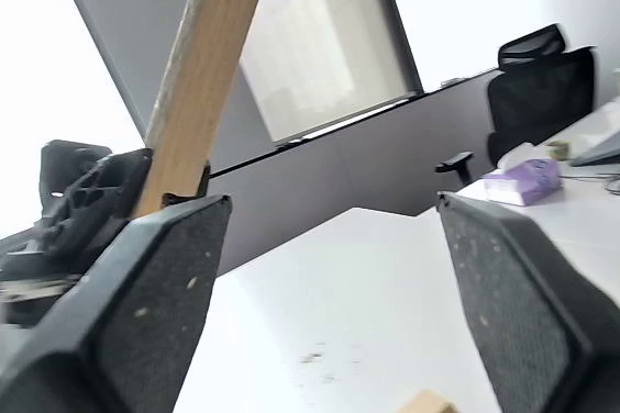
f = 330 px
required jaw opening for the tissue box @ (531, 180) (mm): 83
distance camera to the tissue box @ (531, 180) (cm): 67.1
